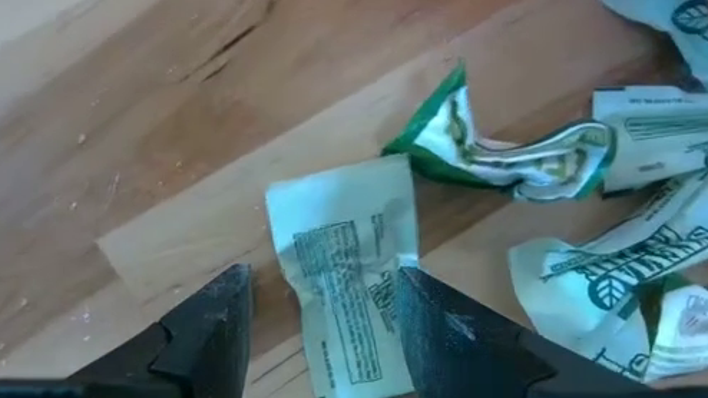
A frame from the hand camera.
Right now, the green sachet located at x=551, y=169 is 56mm from the gripper tips.
